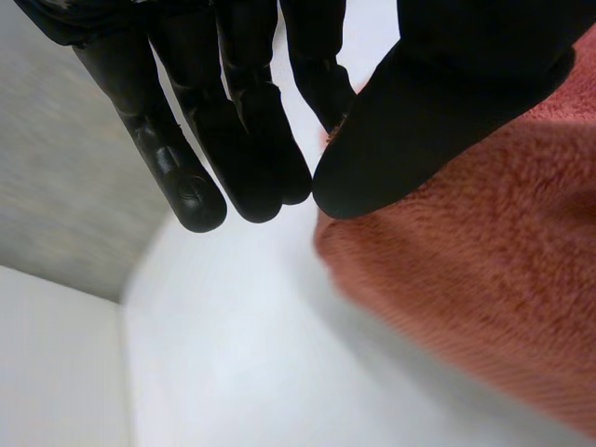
How far does pixel (402,415) sit from pixel (324,353), in centimeters?
6.4
Estimate the distance between the camera and pixel (2,258). I need it in centimeters.
55.3
Work out how far pixel (87,412) is from the camera's viewpoint. I need it in centimeters.
38.5
Find the distance between pixel (277,347) and the camera. I need it in centimeters.
26.3
